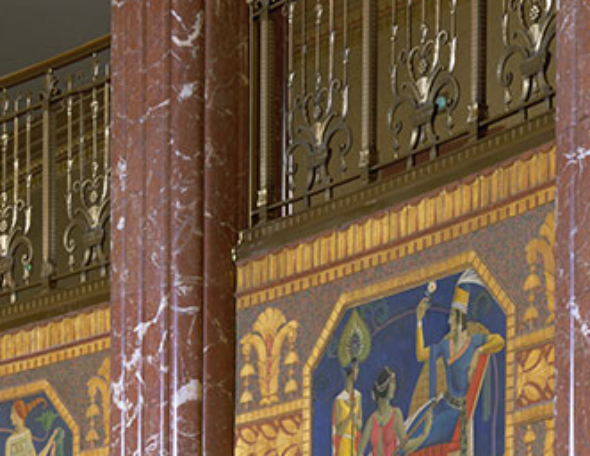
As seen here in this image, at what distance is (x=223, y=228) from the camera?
8.75 meters

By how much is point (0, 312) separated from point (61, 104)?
36.7 inches

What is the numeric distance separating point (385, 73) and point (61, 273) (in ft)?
9.08

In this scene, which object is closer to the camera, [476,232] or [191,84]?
[476,232]

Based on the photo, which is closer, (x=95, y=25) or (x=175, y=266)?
(x=175, y=266)

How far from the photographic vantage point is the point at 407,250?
7.82 m

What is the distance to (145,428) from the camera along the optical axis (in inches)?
343

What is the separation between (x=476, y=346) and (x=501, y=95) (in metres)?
4.53

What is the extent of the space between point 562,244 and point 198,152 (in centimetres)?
244

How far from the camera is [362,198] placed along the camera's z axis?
26.4ft

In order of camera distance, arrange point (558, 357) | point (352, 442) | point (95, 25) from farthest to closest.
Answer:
point (95, 25), point (352, 442), point (558, 357)

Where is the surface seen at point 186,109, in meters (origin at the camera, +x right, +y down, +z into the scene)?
(-0.41, -0.45, 8.78)

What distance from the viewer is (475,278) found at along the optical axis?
24.4 ft

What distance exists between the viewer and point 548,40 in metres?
7.25

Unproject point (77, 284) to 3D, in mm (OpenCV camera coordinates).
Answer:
(-897, 232, 9554)

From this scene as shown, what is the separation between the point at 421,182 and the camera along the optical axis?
7732 mm

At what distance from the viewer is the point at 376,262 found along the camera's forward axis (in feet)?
26.2

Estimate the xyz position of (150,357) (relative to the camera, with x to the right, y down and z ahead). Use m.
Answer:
(-0.55, 0.49, 8.72)

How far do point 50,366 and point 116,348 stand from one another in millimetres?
818

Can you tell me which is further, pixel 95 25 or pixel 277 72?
pixel 95 25

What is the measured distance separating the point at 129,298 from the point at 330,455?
118 cm

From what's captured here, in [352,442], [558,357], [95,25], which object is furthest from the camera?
[95,25]

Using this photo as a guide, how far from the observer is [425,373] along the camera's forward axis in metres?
7.67
